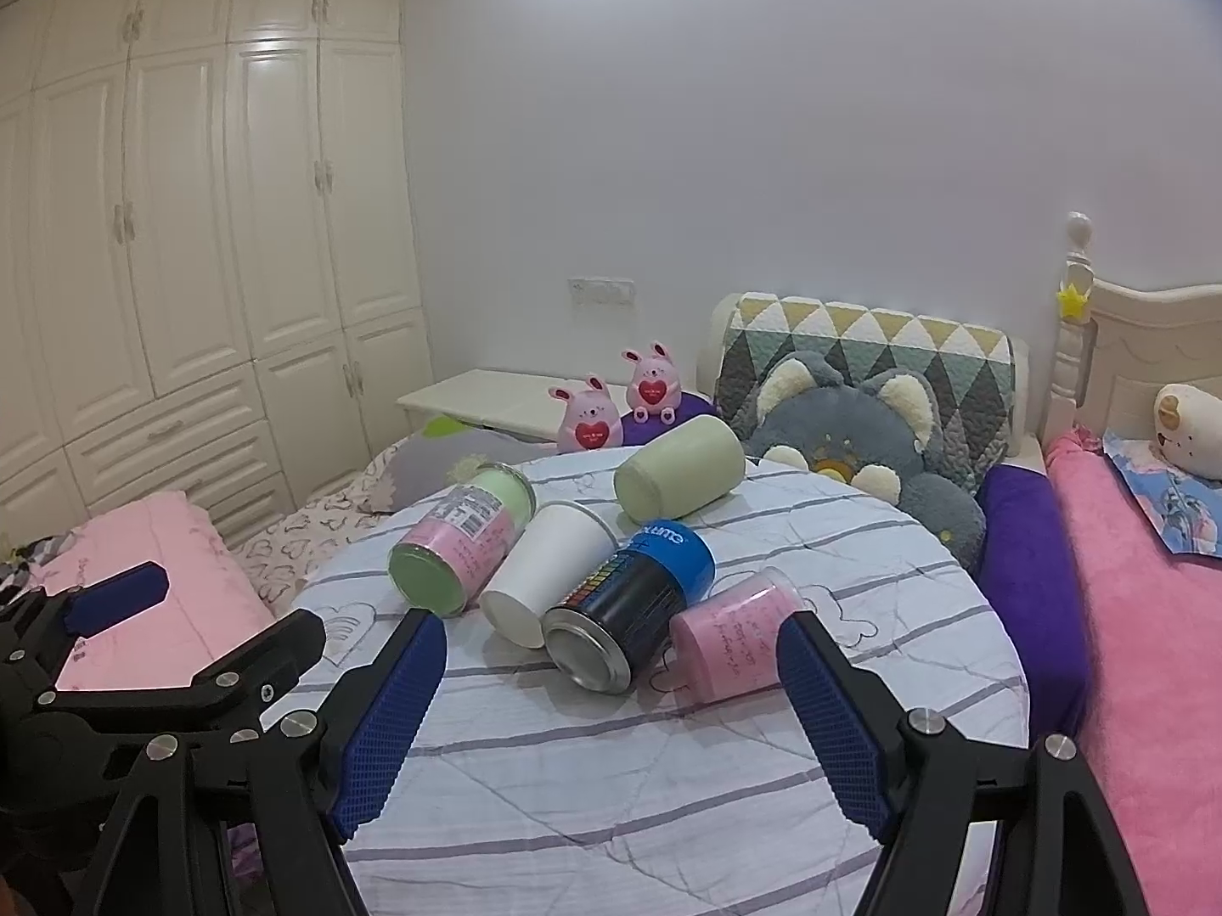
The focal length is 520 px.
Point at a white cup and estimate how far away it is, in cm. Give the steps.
Position in the image: (564, 542)
Edges: (499, 632), (591, 511)
Span in the image = √((591 - 499)² + (632 - 511)²) = 152 px
Actual span ≈ 10.4 cm
Distance from the camera = focal length · actual span / span in the image = 520 · 10.4 / 152 = 35.6 cm
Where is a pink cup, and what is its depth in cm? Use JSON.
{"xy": [724, 637], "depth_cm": 26.4}
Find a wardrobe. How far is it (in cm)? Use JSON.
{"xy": [182, 285], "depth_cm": 121.1}
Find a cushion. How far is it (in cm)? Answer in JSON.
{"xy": [965, 362], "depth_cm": 86.2}
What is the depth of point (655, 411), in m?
1.063
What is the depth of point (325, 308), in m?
1.695
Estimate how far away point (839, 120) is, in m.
0.905
